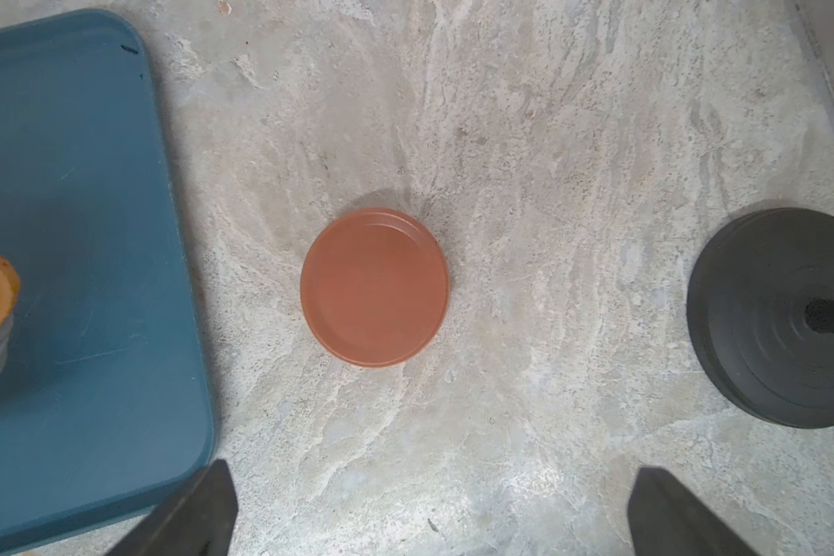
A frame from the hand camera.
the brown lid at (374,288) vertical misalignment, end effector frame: down by 5.0 cm
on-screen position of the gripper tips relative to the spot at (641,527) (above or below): above
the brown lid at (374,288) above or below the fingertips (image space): above
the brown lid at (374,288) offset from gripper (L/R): left by 3.2 cm
